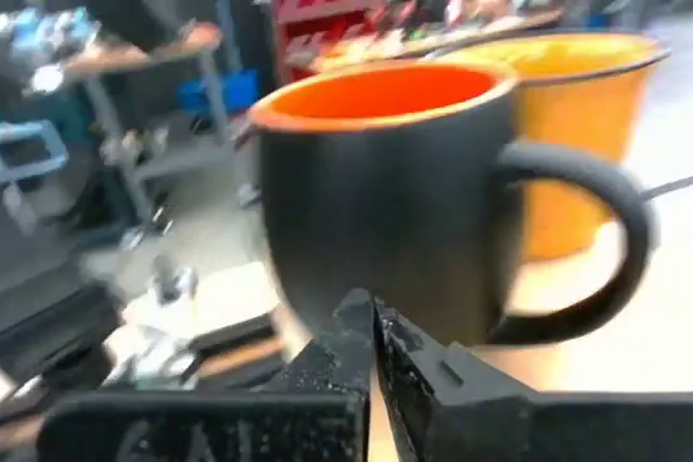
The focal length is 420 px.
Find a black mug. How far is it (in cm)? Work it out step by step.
Pixel: (397, 166)
Edge pixels: (262, 202), (643, 202)
Apparent span = 643 - 262 = 381 px
Physical span ≈ 11.7 cm
Depth = focal length · physical span / apparent span = 420 · 11.7 / 381 = 12.9 cm
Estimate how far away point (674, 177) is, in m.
2.10
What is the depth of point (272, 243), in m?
0.15
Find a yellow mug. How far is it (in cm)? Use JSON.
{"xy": [571, 63], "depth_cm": 22.6}
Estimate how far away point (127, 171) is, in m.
2.30
